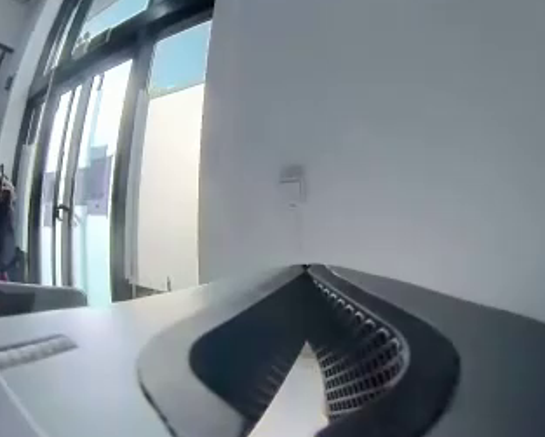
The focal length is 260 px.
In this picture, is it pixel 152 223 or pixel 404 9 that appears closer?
pixel 404 9

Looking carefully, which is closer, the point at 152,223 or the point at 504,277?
the point at 504,277

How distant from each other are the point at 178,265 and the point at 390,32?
1470 mm

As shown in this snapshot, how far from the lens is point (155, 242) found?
1.536 meters

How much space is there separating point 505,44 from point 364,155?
60.7 centimetres

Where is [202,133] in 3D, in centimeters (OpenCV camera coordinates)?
(-27.9, -32.0, 98.3)

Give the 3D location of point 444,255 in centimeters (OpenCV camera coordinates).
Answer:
(46.5, 12.6, 65.5)

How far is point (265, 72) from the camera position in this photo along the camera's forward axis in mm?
864

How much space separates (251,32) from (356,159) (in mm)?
681

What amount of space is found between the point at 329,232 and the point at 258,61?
0.676m

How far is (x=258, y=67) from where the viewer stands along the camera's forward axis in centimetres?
87.5

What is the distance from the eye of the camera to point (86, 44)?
1.898m

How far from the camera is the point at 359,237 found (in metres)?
0.760

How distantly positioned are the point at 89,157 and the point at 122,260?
862 millimetres

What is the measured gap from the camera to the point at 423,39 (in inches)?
24.24

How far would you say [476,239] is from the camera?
61.4 cm

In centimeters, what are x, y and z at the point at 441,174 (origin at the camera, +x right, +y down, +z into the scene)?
(47.3, -10.0, 64.5)

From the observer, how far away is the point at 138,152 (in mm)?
1614

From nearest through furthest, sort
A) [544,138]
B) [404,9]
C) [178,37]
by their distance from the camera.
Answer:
[544,138], [404,9], [178,37]

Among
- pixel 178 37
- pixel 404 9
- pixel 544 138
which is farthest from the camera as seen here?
pixel 178 37

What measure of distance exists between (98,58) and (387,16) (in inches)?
92.14

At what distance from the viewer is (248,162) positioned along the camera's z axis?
90.7 cm

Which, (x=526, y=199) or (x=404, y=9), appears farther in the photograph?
(x=404, y=9)
